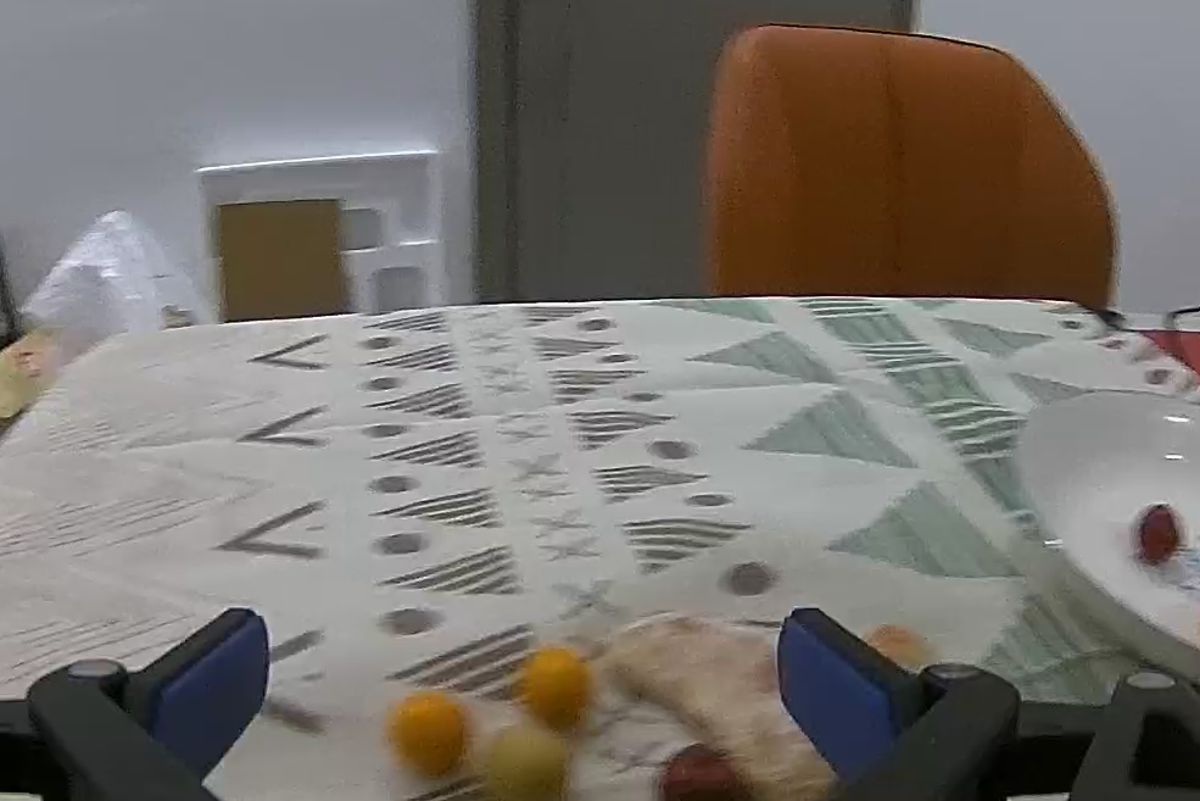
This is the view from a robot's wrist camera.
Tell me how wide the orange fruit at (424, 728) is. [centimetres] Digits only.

2.4

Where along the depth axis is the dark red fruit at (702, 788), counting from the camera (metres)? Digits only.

0.235

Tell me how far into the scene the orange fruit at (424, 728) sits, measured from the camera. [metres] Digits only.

0.252

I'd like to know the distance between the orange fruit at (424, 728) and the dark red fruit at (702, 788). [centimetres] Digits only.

8.2

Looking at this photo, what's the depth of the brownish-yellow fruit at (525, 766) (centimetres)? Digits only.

23.9

